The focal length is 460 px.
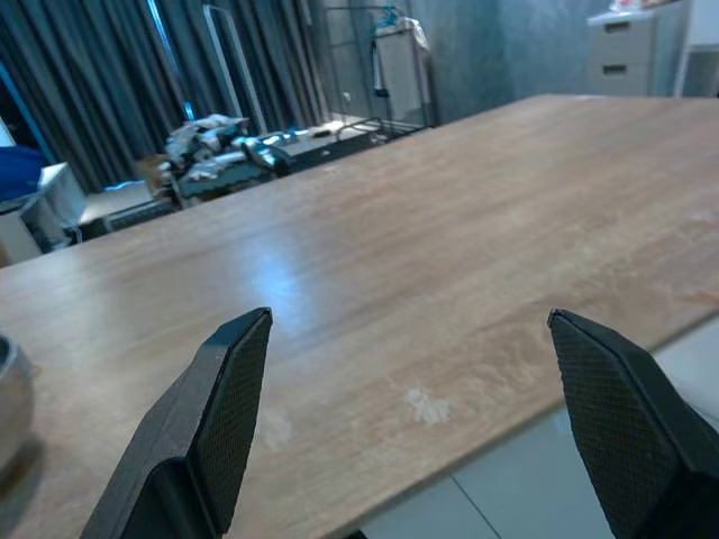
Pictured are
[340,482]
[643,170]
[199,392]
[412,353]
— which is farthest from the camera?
[643,170]

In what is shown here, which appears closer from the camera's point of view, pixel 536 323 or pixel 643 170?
pixel 536 323

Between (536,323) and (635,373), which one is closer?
(635,373)

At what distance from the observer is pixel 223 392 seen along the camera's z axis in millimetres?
78

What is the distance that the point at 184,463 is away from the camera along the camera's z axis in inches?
2.58

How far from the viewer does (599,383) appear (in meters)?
0.087

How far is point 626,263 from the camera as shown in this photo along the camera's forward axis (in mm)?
362

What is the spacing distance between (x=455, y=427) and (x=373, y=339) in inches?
3.97

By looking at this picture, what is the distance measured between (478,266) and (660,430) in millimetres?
340

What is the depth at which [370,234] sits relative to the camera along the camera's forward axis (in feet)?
1.684

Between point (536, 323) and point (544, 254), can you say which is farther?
point (544, 254)

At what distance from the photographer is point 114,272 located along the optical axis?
57.4cm

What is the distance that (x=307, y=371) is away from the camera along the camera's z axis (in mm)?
319

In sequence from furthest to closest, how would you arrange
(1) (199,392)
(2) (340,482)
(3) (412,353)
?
(3) (412,353)
(2) (340,482)
(1) (199,392)

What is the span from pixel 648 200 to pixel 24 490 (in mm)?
556

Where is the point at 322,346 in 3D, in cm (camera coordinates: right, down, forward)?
(-2.8, 6.2, 34.2)

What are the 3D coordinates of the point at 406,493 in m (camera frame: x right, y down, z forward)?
(0.023, 0.115, 0.228)

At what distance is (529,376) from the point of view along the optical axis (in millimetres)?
277

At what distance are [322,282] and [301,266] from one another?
52mm

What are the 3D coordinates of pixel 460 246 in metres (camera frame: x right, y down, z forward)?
(0.097, -0.017, 0.442)

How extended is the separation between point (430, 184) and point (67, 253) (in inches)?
22.05

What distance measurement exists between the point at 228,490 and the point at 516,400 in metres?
0.220

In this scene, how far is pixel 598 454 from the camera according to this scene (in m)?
0.087
